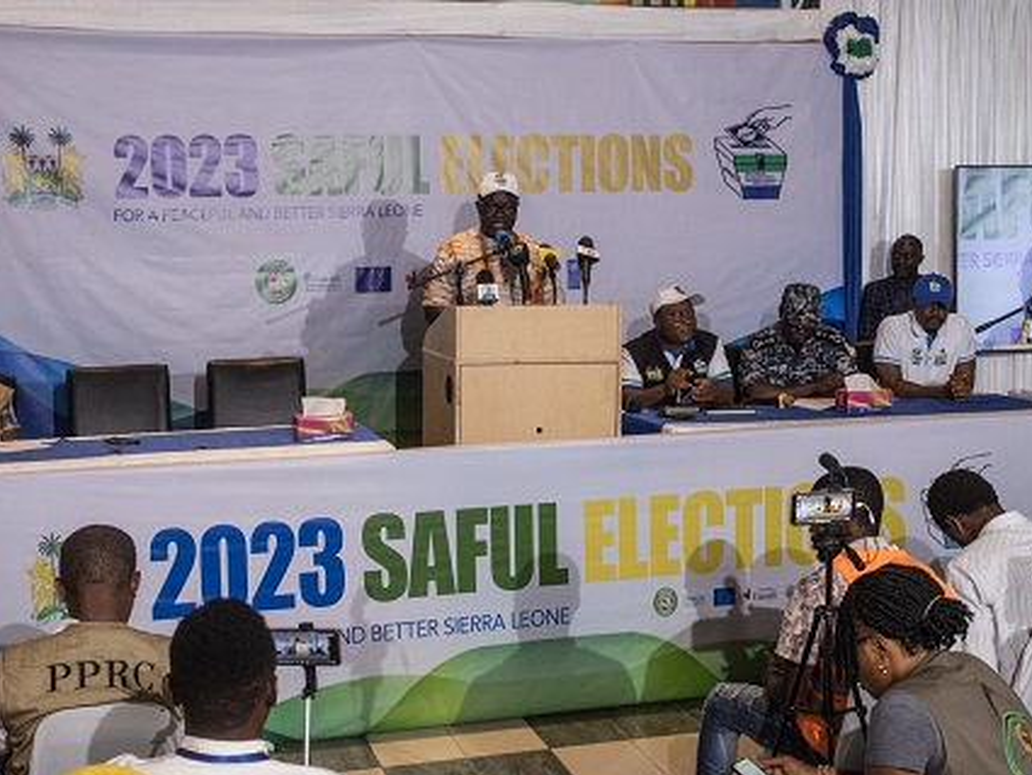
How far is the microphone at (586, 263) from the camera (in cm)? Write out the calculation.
Edges: (579, 237), (588, 287)
True size across the view ≈ 21.5 cm
Apparent size = sqrt((588 - 579)^2 + (287 - 237)^2) = 51 px
Focal length ≈ 1660 px
Depth = focal length * true size / apparent size = 1660 * 21.5 / 51 = 699.8 cm
